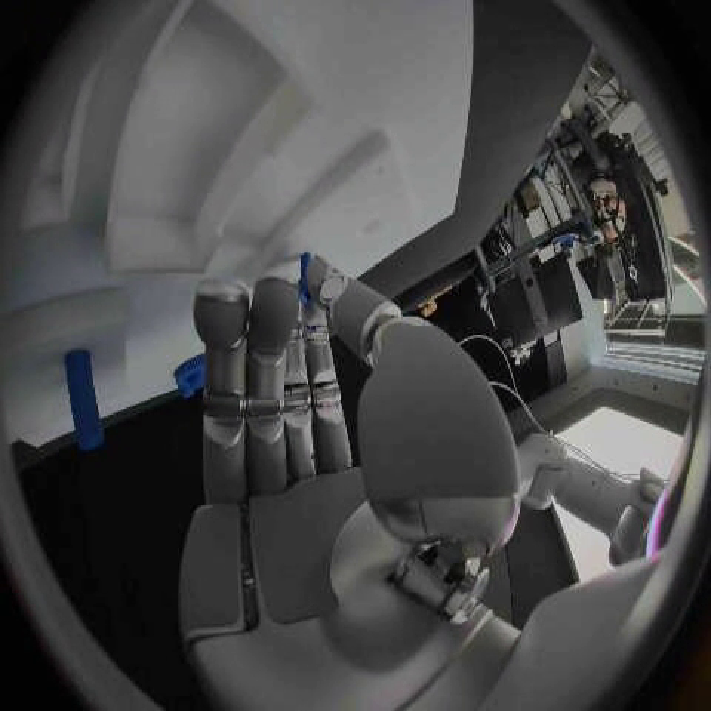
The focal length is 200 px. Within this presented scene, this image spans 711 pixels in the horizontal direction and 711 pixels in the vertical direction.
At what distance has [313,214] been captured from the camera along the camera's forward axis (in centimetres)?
9.8

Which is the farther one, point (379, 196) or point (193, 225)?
point (379, 196)

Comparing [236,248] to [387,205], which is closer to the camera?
[236,248]

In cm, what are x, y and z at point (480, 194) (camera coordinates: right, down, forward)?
(15.4, -15.0, 17.3)

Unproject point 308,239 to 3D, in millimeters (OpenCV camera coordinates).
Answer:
(-26, -60, 118)

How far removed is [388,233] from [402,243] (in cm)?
5.2

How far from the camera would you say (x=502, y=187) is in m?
0.168

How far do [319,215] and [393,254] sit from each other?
0.169 meters

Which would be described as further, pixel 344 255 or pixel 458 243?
pixel 458 243

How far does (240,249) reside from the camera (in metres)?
0.094

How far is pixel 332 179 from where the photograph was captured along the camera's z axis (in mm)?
83

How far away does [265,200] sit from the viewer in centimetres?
7.5

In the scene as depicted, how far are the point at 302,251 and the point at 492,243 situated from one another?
1.963m

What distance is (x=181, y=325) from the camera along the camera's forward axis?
0.115 m

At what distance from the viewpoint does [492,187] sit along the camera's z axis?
16.3 cm

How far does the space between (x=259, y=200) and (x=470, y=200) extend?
22.9 centimetres

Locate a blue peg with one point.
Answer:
(82, 397)

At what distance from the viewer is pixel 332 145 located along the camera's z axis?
66 mm
